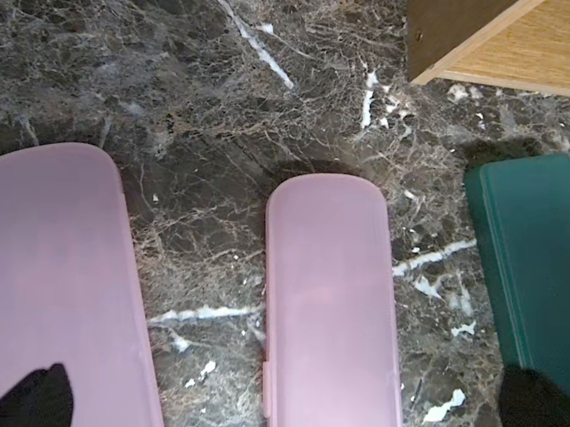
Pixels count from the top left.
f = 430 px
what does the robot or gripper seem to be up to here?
it looks like the open gripper is hovering over some cases on a counter, maybe about to pick one up.

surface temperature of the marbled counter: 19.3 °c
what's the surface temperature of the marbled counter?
19.3 °c

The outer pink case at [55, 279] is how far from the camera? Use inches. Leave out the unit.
8.8

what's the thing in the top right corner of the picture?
it's part of something wooden, with a light wood-grain face and a darker brown side.

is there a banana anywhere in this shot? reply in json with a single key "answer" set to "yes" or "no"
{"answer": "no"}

